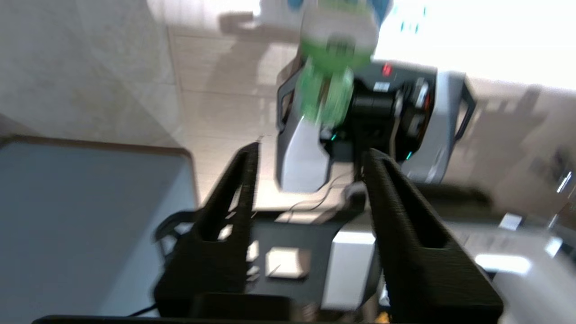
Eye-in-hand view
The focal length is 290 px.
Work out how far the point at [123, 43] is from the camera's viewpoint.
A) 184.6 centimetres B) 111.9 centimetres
B) 111.9 centimetres
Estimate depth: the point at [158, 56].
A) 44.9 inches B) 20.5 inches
A) 44.9 inches
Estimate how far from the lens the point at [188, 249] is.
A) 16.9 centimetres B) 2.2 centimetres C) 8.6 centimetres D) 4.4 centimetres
C) 8.6 centimetres
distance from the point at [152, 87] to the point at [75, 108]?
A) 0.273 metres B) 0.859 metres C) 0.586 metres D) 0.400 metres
D) 0.400 metres
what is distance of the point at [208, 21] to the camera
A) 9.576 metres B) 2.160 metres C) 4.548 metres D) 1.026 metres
D) 1.026 metres
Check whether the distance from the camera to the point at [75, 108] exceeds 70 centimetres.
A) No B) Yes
B) Yes
